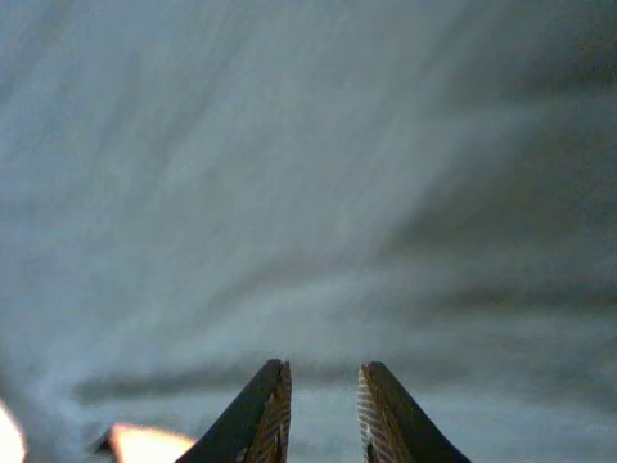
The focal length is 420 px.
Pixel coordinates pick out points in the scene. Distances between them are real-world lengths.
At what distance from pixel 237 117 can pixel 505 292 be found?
12.7 cm

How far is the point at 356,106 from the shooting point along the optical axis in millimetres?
149

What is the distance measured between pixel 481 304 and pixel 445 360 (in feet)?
0.114

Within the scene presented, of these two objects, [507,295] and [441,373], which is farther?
[441,373]

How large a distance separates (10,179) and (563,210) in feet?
1.002

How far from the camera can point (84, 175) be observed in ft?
0.769

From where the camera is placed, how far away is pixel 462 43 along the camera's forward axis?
126 millimetres

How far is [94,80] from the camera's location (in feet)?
0.658

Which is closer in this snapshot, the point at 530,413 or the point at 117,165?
the point at 530,413

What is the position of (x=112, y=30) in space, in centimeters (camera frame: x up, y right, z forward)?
(8.8, -8.5, 18.3)

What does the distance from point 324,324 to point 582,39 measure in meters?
0.150

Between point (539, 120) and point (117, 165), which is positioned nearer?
point (539, 120)

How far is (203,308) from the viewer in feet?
0.780

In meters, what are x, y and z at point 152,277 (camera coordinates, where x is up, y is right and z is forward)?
(-0.027, -0.091, 0.247)

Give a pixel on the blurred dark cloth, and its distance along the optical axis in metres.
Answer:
(339, 193), 0.168 metres

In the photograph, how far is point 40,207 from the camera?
26.7cm

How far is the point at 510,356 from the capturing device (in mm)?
165

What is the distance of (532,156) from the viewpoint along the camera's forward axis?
0.131 meters
